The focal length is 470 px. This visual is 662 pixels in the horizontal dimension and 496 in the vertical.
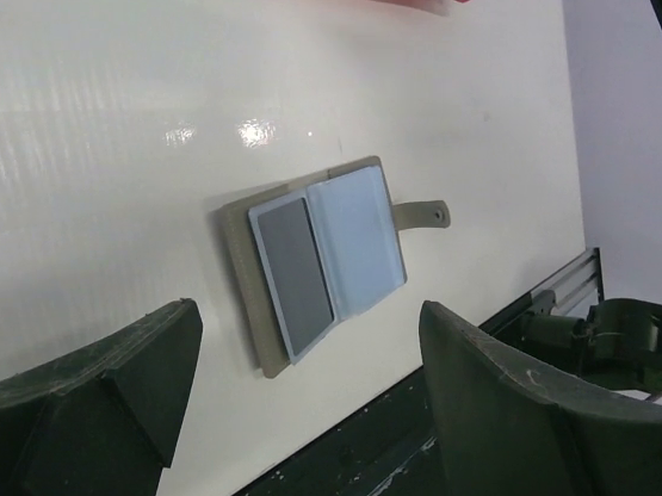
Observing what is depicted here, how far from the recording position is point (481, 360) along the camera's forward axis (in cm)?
9.2

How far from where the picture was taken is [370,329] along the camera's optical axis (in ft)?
1.156

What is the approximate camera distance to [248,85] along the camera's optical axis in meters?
0.277

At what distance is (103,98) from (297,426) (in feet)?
0.722

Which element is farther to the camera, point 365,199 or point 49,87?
point 365,199

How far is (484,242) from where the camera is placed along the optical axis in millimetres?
485

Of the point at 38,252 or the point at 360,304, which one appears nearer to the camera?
the point at 38,252

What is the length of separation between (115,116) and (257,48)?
10.2 centimetres

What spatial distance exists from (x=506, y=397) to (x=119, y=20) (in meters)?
0.238

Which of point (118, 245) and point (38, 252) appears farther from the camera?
point (118, 245)

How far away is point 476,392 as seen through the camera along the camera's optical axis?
9.1cm

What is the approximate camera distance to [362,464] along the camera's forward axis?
34.2cm

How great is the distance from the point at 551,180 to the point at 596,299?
0.249 metres

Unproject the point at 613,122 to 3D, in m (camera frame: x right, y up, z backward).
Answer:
(0.414, 0.184, -0.687)

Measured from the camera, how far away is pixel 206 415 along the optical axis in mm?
252

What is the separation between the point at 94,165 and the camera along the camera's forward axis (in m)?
0.214

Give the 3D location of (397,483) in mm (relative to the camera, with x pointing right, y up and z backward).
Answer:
(54, -190, -372)

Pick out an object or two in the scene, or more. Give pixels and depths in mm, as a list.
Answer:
- dark grey panel (296, 274): 281 mm
